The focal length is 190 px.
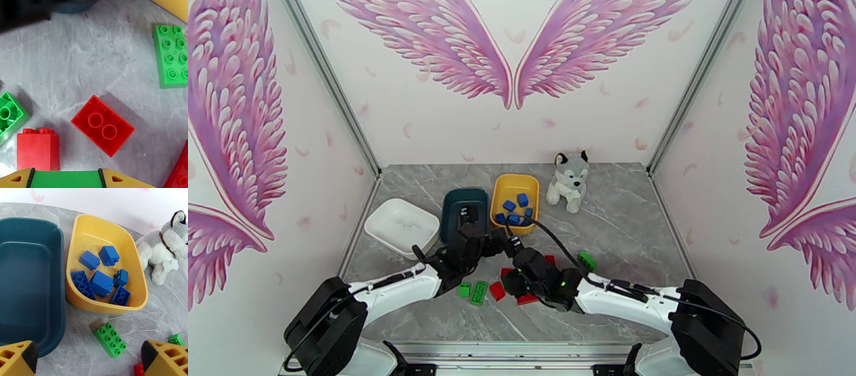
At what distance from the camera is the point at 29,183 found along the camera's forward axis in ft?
0.238

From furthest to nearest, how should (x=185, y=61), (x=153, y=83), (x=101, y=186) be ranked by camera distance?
1. (x=153, y=83)
2. (x=185, y=61)
3. (x=101, y=186)

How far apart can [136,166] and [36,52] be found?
16.3 cm

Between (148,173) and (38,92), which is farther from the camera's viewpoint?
(38,92)

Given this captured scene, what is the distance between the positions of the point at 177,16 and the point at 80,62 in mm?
130

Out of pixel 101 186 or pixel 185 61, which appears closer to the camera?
pixel 101 186

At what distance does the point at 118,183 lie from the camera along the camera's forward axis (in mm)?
78

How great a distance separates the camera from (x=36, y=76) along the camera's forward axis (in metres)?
0.203

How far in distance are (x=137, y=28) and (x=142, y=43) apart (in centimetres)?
1.9

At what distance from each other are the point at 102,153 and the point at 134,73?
0.283 ft

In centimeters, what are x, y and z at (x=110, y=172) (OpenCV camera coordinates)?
(0.9, 3.8, 8.8)

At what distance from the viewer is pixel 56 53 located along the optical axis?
208 mm

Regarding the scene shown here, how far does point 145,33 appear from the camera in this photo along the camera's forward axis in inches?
8.10

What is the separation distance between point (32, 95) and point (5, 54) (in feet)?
0.214

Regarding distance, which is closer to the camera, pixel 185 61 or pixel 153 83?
pixel 185 61

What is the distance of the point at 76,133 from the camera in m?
0.187

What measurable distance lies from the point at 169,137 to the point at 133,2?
161 millimetres

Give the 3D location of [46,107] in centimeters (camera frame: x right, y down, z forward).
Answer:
(-4.8, 1.4, 19.4)

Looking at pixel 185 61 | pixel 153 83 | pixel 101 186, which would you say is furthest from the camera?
pixel 153 83

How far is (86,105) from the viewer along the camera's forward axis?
168 mm

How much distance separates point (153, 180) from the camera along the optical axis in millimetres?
170

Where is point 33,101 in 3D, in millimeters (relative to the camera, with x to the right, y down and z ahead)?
(-63, 8, 197)

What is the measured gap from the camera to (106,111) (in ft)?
0.552
